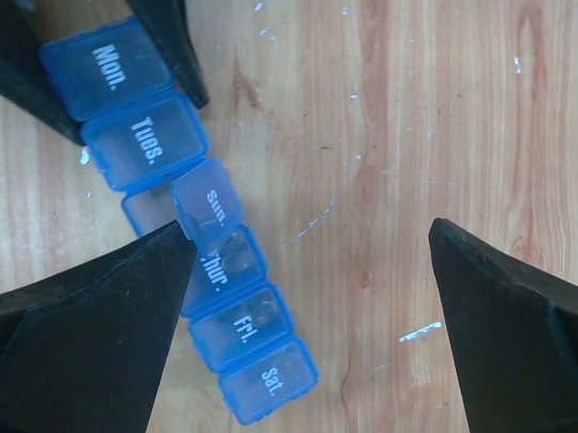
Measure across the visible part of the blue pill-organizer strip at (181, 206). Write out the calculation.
Actual size: about 16.9 cm
Opposite edges: (88, 31), (286, 403)
Apparent size = sqrt((286 - 88)^2 + (403 - 31)^2) = 421 px
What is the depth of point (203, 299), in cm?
16.7
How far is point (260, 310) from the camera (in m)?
0.175
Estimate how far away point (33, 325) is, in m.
0.070
